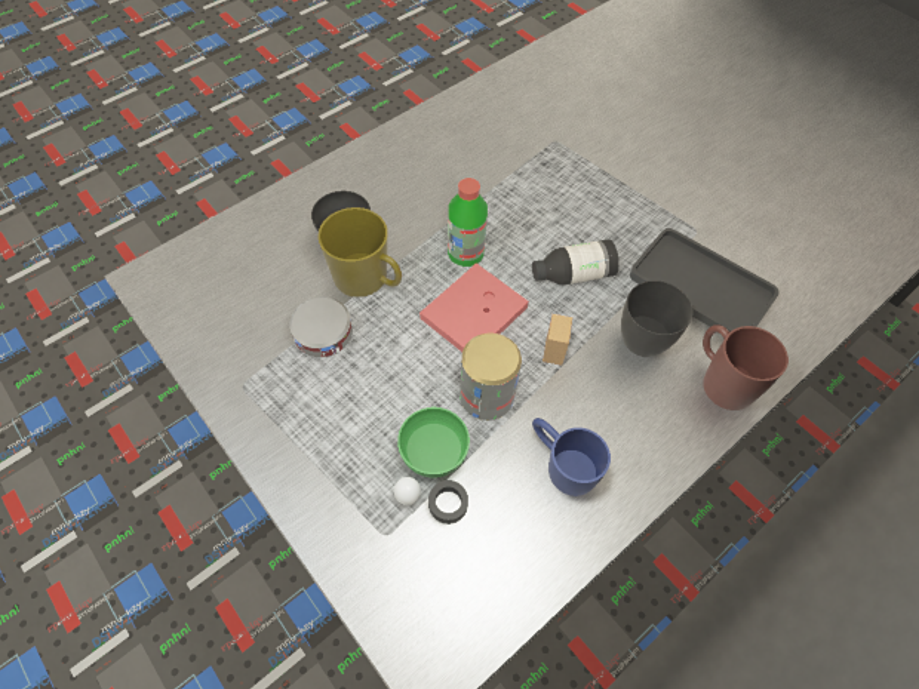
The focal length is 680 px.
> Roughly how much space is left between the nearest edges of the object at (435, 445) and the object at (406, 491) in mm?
8
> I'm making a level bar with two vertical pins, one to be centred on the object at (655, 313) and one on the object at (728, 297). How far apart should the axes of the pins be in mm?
137
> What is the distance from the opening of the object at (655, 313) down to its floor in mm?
73
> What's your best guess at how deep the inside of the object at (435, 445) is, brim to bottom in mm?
30
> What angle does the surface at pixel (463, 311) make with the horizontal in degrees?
0
